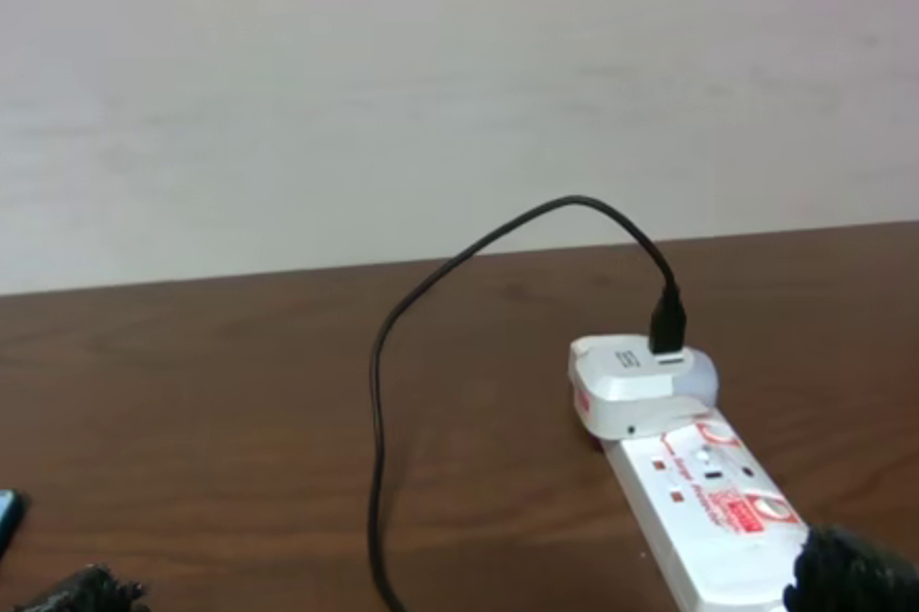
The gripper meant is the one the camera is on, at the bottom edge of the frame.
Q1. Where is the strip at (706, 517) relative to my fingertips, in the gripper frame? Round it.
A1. Shift 0.12 meters to the right, 0.12 meters down and 0.17 meters forward.

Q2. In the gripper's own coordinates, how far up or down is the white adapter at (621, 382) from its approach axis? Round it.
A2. You'd move 0.08 meters down.

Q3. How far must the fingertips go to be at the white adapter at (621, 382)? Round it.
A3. Estimated at 0.27 meters.

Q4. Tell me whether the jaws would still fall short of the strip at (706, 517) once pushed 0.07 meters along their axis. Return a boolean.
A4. true

